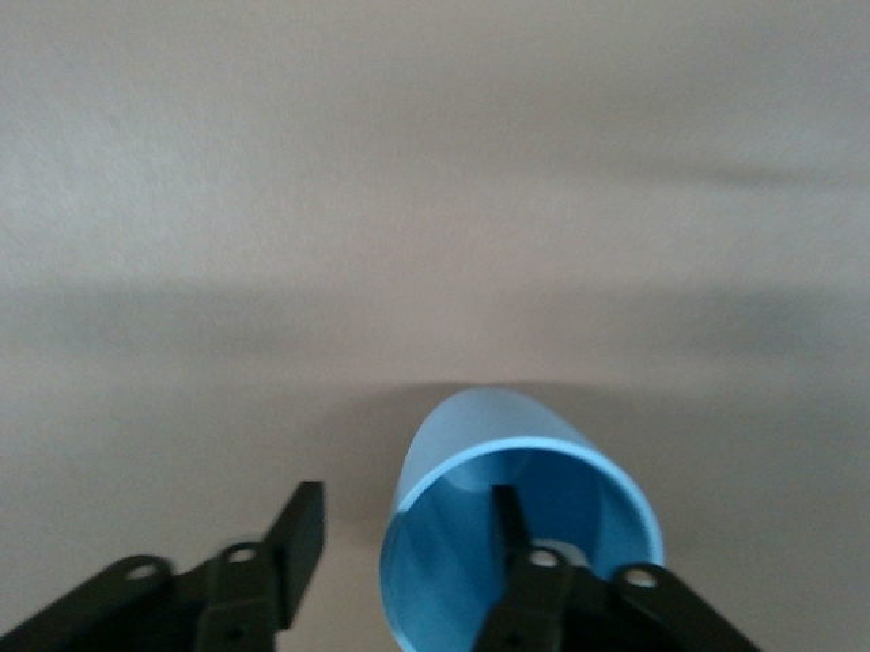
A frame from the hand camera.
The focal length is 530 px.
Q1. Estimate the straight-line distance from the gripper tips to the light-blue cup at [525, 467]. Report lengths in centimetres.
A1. 8.6

